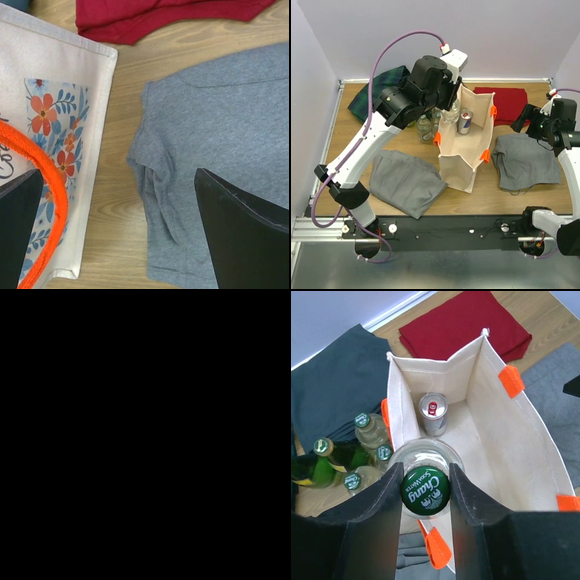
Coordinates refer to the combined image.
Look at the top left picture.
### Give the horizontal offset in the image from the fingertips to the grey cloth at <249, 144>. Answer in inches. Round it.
right by 5 inches

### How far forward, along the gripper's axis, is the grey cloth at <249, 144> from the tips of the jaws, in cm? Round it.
10 centimetres

